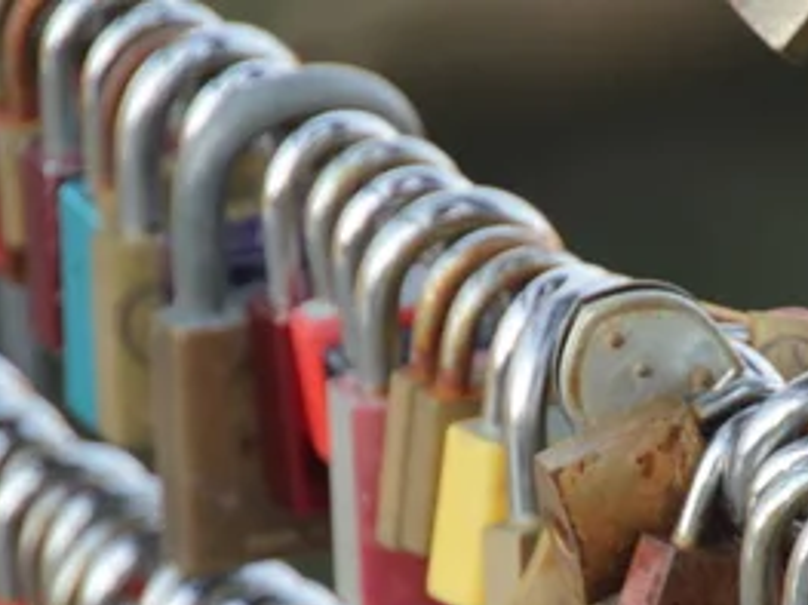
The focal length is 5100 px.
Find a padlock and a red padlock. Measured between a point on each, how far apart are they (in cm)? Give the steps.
Padlock: pixel (219, 330), depth ≈ 108.0 cm
Red padlock: pixel (293, 293), depth ≈ 106.5 cm
Gap across the image ≈ 1.8 cm
Depth gap = 108.0 - 106.5 = 1.5 cm
Distance = √(gap across the image² + depth gap²) = √(1.8² + 1.5²) = 2.3 cm
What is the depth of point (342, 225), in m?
1.01
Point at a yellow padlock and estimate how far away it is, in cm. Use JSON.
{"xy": [480, 465], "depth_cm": 97.9}
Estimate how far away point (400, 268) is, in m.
1.00
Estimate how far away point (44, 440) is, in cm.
128.0
